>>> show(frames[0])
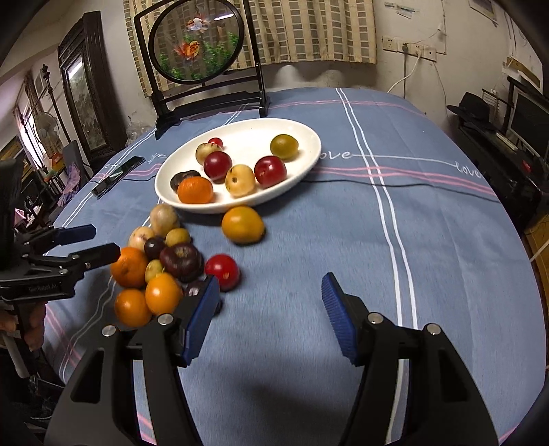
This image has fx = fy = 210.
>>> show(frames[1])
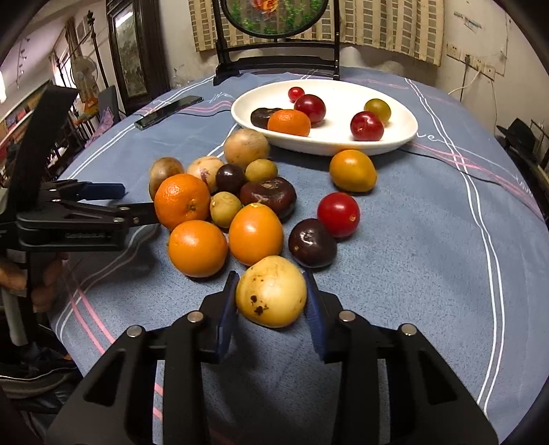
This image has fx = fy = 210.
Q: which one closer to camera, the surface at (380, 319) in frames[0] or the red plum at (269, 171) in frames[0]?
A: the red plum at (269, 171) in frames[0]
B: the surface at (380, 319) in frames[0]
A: B
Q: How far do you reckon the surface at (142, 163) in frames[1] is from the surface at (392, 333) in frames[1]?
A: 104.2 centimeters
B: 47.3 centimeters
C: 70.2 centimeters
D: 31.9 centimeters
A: D
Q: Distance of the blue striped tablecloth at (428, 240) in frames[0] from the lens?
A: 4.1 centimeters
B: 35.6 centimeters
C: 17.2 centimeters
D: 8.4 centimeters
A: C
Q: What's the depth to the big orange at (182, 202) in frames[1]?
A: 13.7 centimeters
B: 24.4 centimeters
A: A
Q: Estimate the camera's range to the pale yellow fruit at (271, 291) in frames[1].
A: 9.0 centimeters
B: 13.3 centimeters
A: A
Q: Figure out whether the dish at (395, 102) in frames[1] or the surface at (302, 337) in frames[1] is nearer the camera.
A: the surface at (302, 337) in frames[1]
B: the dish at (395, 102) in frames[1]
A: A
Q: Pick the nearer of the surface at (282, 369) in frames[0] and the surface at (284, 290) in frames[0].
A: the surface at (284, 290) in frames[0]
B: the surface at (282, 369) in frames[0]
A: B
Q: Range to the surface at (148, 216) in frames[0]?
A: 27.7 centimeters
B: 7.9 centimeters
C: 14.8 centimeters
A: A
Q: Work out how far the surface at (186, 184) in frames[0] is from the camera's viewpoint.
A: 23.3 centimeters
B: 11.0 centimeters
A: A
